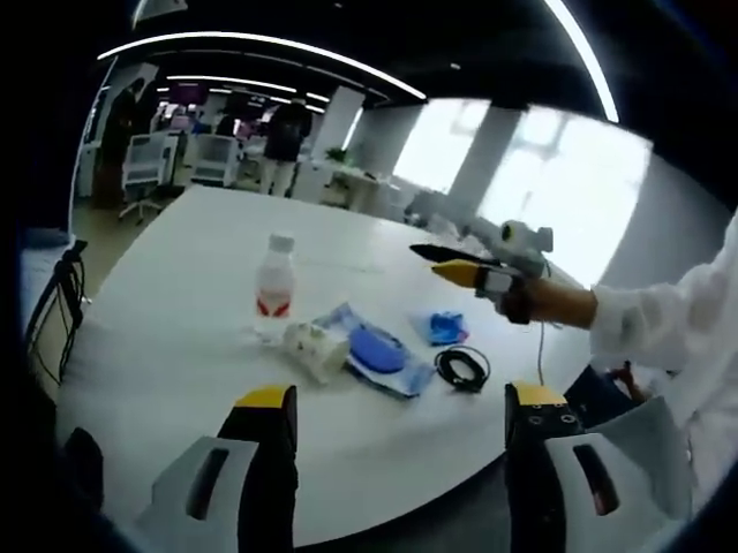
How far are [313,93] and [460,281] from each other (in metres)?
6.240

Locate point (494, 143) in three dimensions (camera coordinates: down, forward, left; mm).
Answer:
(-1872, 2631, -1330)

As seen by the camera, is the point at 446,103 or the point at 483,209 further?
the point at 446,103

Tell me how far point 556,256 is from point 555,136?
1.437m

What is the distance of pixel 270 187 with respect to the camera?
2.496 meters

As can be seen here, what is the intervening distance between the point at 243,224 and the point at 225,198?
0.273 meters

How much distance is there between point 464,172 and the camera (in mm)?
3026

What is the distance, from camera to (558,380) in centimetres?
56.5

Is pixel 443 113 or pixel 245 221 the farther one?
pixel 443 113

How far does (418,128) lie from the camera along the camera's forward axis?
3.842 m

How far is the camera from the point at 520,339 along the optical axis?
0.704 m

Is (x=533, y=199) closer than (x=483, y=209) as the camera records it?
Yes

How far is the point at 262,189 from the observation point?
7.943 ft

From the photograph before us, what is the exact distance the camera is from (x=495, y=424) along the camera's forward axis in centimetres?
35.9

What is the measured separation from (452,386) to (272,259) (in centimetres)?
36.7

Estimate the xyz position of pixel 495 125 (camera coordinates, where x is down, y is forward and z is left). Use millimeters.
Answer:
(-2177, 2582, -1385)

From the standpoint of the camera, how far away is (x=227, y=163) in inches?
75.06
